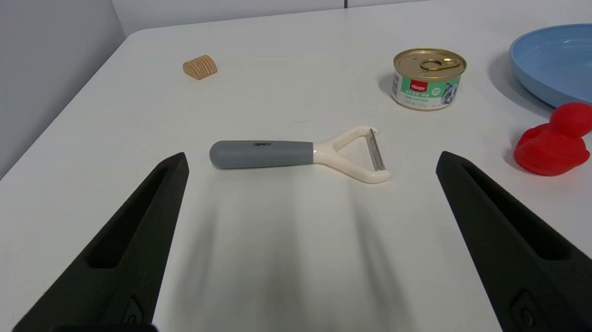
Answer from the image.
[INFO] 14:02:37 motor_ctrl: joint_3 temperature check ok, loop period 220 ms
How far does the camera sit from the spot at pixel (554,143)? About 23.6 centimeters.
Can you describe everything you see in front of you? A peeler with a grey handle and a cream-coloured head lies between my two black gripper fingers on a white surface. Behind it are a small tan ridged piece on the left and a small tin with a pull-tab lid on the right. At the right edge are a shiny red object with a rounded knob and part of a blue dish.
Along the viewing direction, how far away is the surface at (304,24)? It's about 53.9 centimeters away.
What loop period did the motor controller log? 220 ms
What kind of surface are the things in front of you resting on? A plain white tabletop
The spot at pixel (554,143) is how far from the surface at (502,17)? Just about 34.8 centimeters.
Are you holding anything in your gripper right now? No, the gripper is empty
